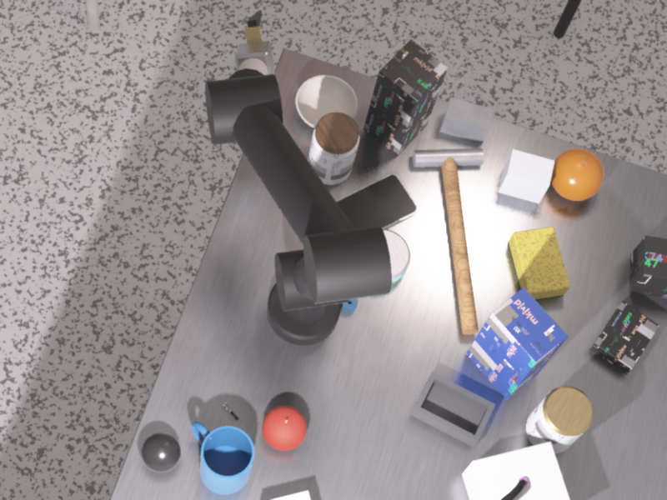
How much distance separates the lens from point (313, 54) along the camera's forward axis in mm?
3289

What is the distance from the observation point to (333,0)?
10.999 ft

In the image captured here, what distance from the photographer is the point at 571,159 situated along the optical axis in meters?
2.158

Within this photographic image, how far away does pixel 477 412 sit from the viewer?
2.057 m

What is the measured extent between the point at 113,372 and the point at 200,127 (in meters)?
0.616

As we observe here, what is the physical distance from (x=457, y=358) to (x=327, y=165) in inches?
13.93

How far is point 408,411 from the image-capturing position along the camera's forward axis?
2.050 metres

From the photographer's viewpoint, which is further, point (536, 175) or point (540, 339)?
point (536, 175)

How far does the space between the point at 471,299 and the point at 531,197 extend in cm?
21.0

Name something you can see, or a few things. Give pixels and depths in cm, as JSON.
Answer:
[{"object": "can", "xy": [560, 418], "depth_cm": 195.5}, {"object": "box", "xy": [515, 342], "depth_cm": 192.1}]

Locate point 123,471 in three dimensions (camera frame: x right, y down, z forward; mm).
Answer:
(-299, 315, 1971)

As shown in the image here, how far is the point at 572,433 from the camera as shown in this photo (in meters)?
1.950

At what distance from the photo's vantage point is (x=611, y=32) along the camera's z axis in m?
3.403

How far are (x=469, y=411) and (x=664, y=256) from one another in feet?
1.254

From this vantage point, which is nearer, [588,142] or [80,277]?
[80,277]

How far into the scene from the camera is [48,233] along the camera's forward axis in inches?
119.85

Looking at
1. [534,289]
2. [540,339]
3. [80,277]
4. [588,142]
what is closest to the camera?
[540,339]

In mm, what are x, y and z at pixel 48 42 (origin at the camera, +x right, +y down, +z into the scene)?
(-664, -483, 3225)
